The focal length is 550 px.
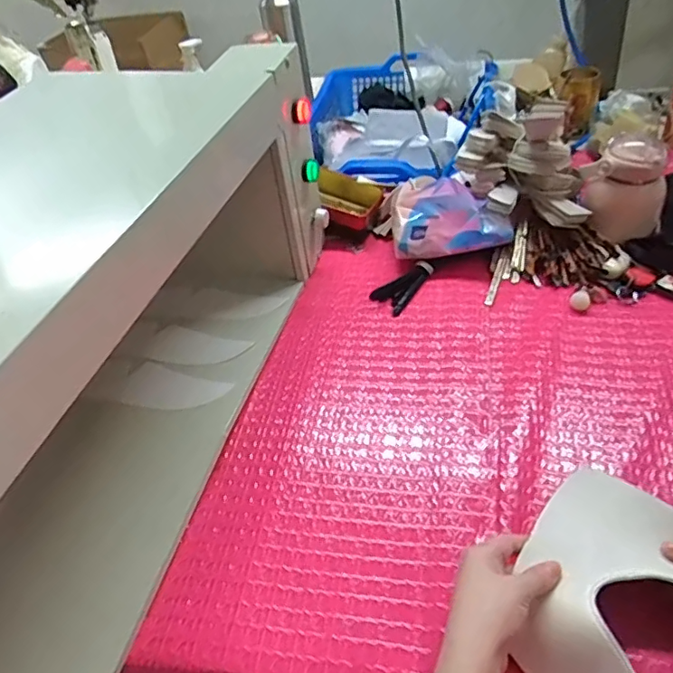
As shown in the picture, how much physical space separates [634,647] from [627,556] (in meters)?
0.061

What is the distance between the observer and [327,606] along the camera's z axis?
447mm

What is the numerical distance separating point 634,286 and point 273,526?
491 mm

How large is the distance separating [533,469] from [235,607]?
0.952ft

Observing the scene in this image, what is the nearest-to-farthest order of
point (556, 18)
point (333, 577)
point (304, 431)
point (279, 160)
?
point (333, 577) < point (304, 431) < point (279, 160) < point (556, 18)

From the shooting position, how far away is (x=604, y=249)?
0.670 meters

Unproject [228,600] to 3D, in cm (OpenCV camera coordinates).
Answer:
(-9.1, 22.1, 46.3)

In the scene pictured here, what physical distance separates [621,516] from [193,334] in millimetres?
490

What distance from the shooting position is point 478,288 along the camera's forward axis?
70.7cm

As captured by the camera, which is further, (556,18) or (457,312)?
(556,18)

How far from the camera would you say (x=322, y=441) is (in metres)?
0.569

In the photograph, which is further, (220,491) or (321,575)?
(220,491)

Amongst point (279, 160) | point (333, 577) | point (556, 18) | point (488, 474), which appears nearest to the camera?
point (333, 577)

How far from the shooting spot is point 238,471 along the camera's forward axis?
0.556m

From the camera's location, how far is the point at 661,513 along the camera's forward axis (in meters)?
0.427

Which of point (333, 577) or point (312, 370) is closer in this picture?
point (333, 577)

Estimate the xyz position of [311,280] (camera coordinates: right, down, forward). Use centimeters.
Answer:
(-3.5, -7.7, 76.9)

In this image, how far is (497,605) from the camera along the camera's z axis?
36.5 cm

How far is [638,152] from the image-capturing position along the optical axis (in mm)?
632

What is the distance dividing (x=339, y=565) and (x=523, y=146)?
0.550 meters

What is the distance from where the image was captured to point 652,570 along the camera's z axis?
0.400 metres

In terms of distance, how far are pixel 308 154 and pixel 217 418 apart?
34.8 cm

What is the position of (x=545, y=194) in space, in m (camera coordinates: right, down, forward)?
(0.265, -0.180, 0.701)
